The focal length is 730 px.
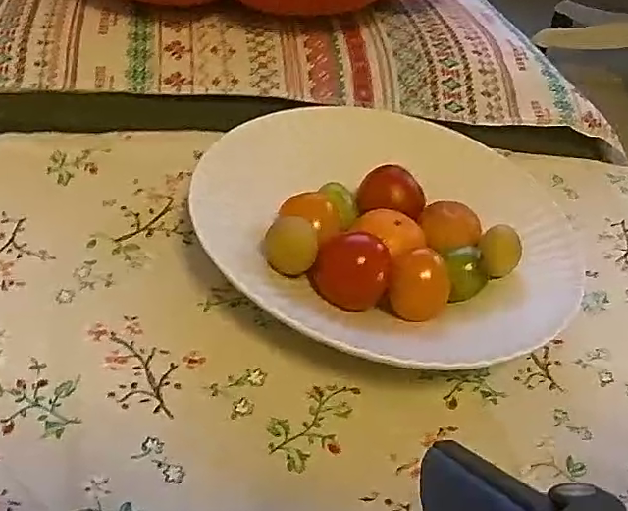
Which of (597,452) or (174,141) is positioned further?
(174,141)

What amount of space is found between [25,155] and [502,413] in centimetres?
30.1

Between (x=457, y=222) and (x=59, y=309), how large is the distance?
21.0cm

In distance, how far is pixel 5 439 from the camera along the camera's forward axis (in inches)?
10.89

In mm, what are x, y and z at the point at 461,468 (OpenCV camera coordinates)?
(27, 37, 123)

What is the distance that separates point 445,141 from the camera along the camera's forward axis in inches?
17.73

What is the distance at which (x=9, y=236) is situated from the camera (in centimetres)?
36.7

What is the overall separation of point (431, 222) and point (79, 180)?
0.658 ft

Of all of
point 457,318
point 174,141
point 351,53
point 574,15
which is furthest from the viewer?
point 574,15

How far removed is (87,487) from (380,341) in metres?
0.139

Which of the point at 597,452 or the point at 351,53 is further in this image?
the point at 351,53

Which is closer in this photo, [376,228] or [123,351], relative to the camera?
[123,351]

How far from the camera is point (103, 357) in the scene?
318 mm

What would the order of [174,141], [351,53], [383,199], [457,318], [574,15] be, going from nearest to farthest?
1. [457,318]
2. [383,199]
3. [174,141]
4. [351,53]
5. [574,15]

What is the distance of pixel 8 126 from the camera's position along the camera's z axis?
430 mm

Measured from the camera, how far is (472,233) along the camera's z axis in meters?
0.386

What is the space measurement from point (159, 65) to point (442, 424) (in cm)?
28.8

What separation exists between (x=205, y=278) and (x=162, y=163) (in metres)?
0.094

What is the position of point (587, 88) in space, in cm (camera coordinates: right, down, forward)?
(60.8, -35.9, 149.8)

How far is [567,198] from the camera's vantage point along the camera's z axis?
19.82 inches

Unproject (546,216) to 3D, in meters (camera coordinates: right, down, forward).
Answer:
(0.135, -0.022, 0.407)

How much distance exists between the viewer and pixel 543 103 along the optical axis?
51.9 cm

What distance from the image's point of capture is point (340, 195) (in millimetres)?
395
